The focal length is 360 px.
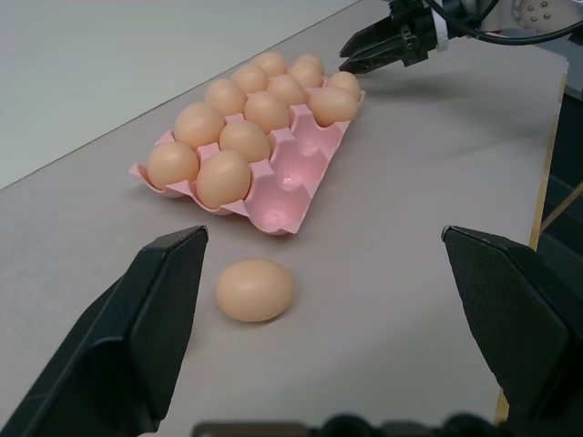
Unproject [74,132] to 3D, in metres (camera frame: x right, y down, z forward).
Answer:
(-0.206, -0.084, 0.334)

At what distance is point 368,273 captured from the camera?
26.2 cm

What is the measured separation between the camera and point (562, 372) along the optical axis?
0.061m

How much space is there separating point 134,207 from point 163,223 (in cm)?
3.0

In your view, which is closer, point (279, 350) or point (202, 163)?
point (279, 350)

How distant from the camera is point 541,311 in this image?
2.54 inches

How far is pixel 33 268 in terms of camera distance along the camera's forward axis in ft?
0.774

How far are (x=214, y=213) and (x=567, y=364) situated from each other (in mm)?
233

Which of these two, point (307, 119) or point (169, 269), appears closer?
point (169, 269)

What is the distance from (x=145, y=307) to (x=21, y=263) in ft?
0.768

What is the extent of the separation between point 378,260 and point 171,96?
289 mm

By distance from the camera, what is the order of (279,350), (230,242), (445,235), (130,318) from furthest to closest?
(230,242)
(279,350)
(445,235)
(130,318)

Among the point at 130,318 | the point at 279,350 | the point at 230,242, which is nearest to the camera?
the point at 130,318

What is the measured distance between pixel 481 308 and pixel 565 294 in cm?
2.2

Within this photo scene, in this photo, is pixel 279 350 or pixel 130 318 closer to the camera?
pixel 130 318

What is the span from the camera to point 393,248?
281mm

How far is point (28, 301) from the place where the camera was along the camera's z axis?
220 millimetres

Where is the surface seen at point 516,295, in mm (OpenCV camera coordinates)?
(45, 15, 72)

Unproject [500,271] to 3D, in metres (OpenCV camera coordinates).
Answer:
(0.045, 0.011, 0.077)

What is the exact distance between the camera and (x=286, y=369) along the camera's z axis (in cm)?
21.1

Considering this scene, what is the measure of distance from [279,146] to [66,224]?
175 mm

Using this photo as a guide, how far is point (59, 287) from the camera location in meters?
0.229

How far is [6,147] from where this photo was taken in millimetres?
312
